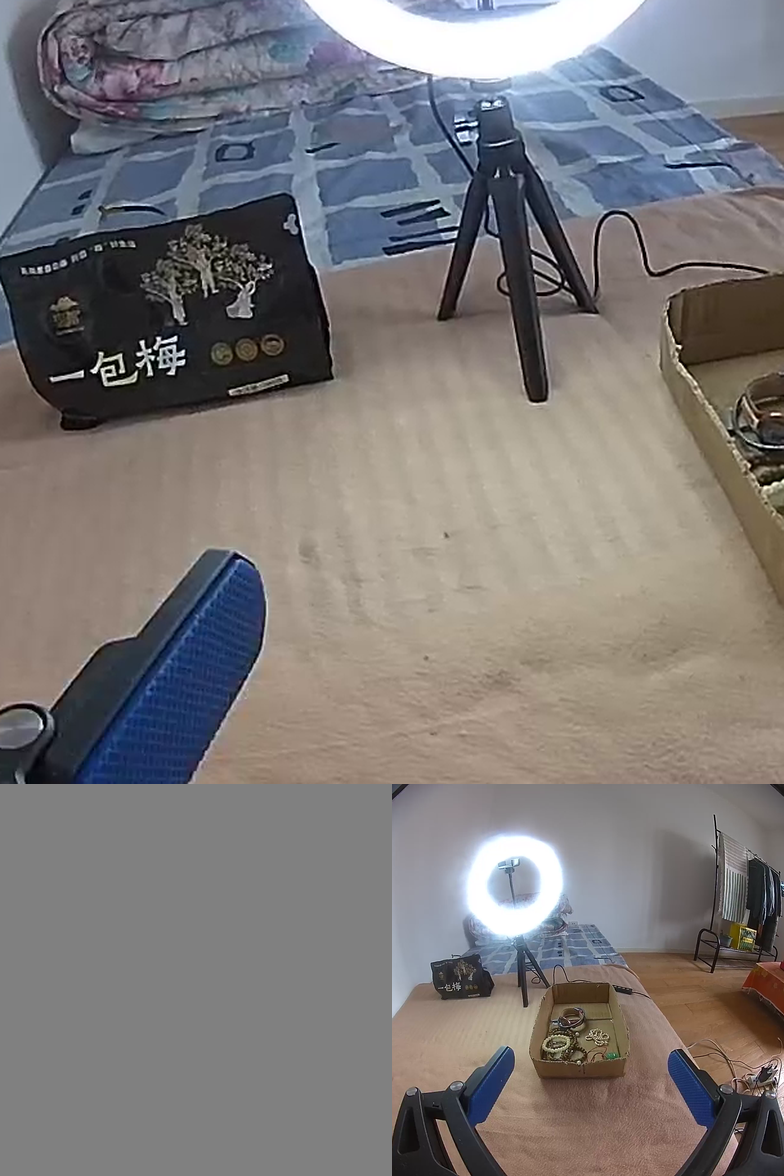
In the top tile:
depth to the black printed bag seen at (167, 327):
0.56 metres
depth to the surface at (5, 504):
0.54 metres
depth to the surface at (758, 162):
0.84 metres
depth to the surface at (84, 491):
0.54 metres
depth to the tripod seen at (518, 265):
0.53 metres
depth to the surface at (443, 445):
0.52 metres
